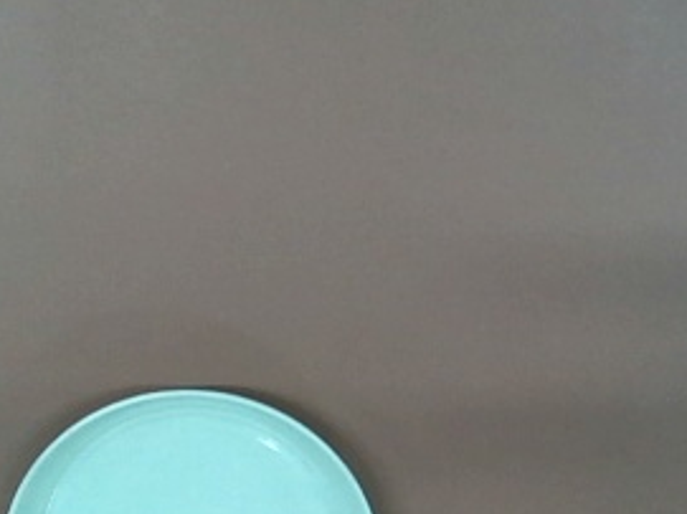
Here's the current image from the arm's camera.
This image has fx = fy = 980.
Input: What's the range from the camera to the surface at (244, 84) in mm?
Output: 485
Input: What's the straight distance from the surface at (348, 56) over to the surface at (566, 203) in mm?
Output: 133
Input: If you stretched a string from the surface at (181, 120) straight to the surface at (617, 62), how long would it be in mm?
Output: 217
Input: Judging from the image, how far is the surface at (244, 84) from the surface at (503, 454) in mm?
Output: 236
